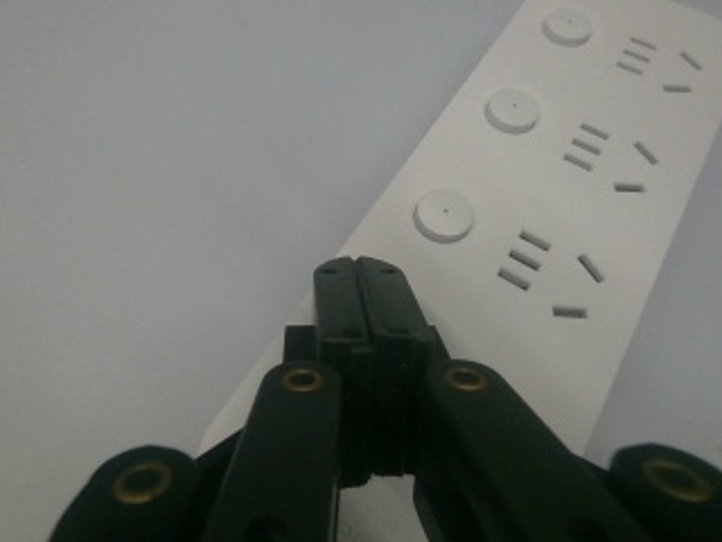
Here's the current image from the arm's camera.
Q: The round button seen at (443, 217) is how far from the camera? Round it.
A: 12 cm
Q: Would the round button seen at (443, 217) go between two walls 3.2 cm apart? Return a boolean.
A: True
